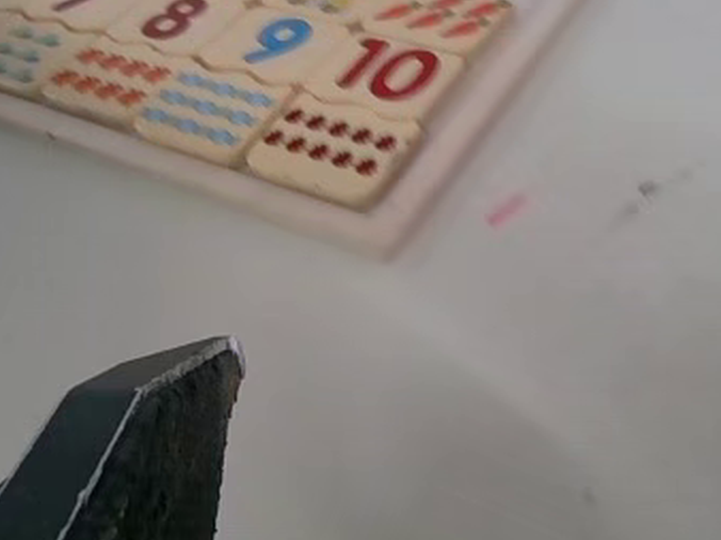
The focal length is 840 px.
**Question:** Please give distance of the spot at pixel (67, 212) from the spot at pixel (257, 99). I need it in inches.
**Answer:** My estimate is 2.2 inches.

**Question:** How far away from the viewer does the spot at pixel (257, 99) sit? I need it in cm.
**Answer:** Looks like 21.9 centimeters.

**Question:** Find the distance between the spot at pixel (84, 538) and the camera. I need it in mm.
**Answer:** I'd estimate 63 millimeters.

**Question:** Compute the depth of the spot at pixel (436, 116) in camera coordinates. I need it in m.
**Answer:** Its depth is about 0.203 meters.

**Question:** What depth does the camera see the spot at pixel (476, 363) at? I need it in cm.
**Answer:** The camera is 15.7 centimeters from the spot at pixel (476, 363).

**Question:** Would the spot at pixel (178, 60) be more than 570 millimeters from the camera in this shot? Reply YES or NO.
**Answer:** NO

